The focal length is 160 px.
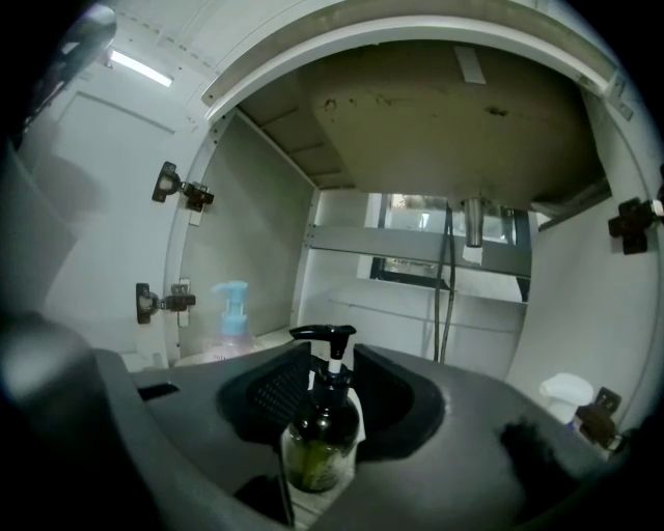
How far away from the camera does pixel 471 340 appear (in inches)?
14.07

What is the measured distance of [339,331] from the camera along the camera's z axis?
0.318 feet

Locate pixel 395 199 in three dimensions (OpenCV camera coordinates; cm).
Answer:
(27.3, -30.7, 65.9)

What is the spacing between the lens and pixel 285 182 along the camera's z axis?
1.329ft

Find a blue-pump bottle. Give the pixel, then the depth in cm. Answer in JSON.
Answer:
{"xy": [229, 311], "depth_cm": 13.3}

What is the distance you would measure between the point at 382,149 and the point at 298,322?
23.00 inches

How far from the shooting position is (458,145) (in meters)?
0.155

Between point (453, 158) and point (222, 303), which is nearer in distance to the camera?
point (453, 158)

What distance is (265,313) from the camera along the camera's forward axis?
1.364 feet

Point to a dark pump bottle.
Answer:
[324, 441]

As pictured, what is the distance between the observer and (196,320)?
0.235m

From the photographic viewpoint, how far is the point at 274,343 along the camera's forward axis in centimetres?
37.7

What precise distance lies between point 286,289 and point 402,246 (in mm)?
380

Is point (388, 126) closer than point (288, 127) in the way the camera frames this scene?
Yes

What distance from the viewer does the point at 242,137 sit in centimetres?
25.0

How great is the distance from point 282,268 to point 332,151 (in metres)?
0.357

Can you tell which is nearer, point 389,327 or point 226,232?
point 226,232

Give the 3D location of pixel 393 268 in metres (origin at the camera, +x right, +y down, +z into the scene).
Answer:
(0.218, 0.007, 0.571)

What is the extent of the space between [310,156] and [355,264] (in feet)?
1.183
